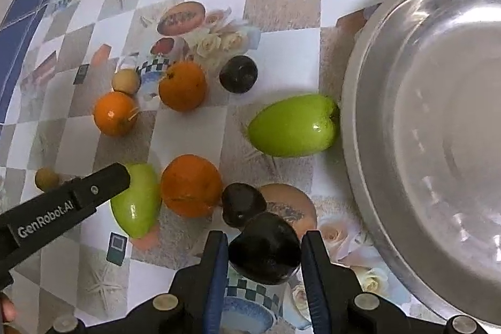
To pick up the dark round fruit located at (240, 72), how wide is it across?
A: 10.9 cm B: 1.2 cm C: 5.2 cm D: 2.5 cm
D
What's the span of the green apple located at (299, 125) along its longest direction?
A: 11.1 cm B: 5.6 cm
B
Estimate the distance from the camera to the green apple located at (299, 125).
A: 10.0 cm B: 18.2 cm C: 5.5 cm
B
